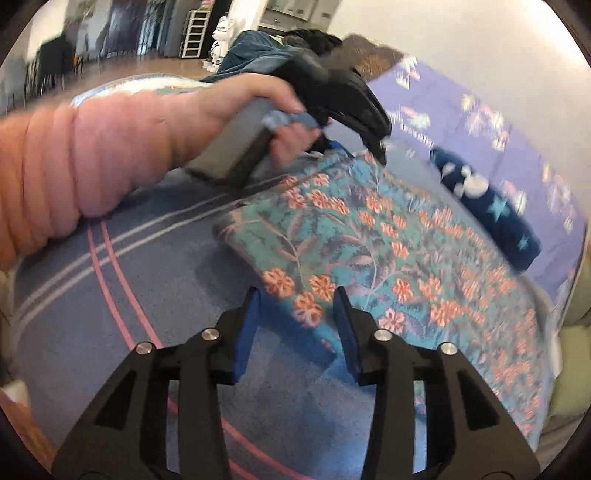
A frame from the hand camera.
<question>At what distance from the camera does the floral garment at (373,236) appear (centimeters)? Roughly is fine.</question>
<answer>approximately 18 centimeters</answer>
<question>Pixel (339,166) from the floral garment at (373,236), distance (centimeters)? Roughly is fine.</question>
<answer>approximately 9 centimeters</answer>
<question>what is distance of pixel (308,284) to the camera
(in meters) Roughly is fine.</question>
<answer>approximately 0.13 meters</answer>
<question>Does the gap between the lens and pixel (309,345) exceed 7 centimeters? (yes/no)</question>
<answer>yes</answer>
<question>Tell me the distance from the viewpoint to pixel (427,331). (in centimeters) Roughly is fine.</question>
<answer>approximately 14 centimeters</answer>
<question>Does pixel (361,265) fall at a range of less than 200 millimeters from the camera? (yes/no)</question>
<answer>yes</answer>
